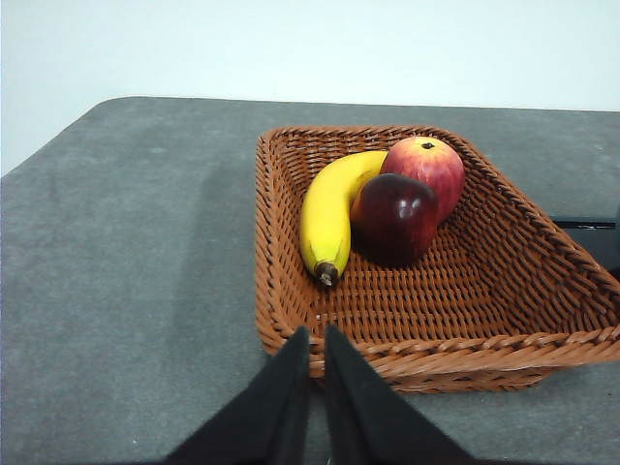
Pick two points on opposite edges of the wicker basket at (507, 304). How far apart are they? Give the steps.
Physical span ~ 19.7 cm
Opposite edges: (256, 259), (593, 259)
Span in the image = 593 - 256 = 337 px
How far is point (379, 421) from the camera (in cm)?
7.6
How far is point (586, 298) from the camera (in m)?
0.248
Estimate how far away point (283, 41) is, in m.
0.673
